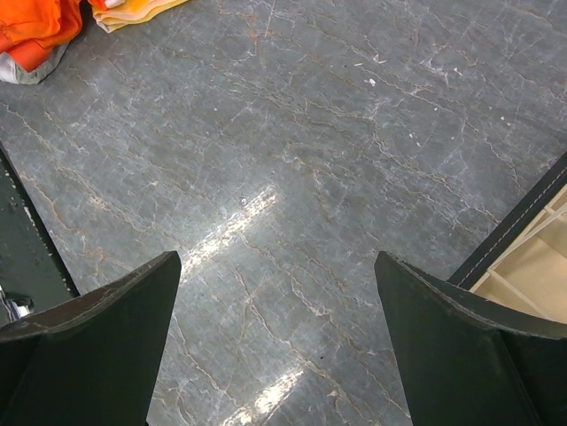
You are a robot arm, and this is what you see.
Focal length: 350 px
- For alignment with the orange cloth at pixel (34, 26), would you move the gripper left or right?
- From what I can see, left.
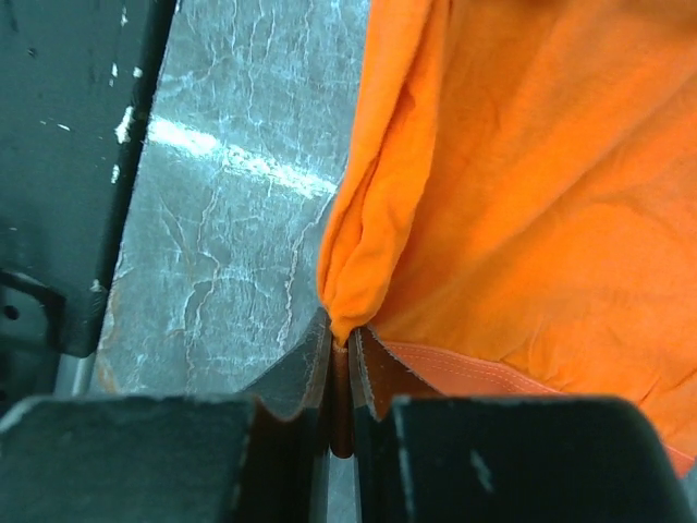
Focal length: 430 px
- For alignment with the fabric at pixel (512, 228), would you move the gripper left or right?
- From what I can see, right.
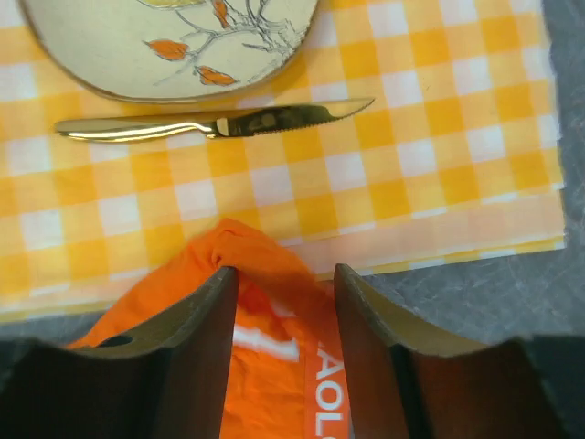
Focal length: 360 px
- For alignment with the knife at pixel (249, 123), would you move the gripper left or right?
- From what I can see, left.
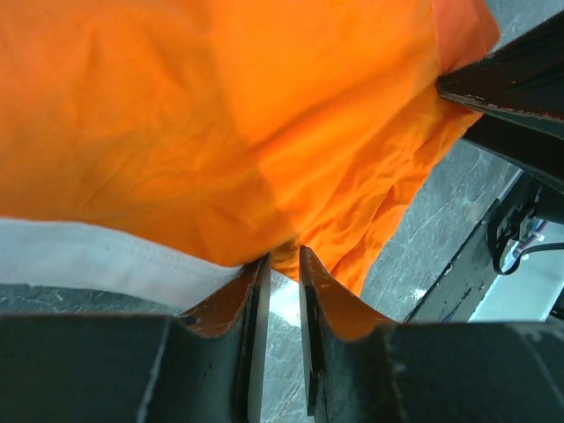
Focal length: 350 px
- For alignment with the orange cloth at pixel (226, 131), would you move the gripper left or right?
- From what I can see, left.
